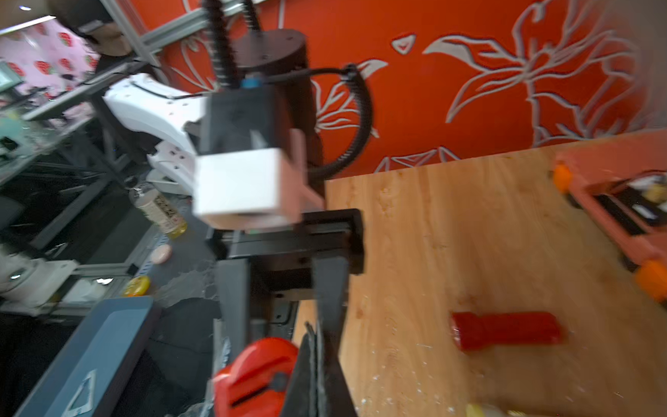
* **camera range to the spot at 161,318:** 55.7 cm
* **nearer of the spot at 458,347 and the spot at 499,62:** the spot at 458,347
* **the spot at 404,296 depth estimate:** 45.3 cm
* **proximity winner the spot at 383,39 vs the spot at 486,116:** the spot at 383,39
* **camera range to the spot at 39,407:** 47.8 cm
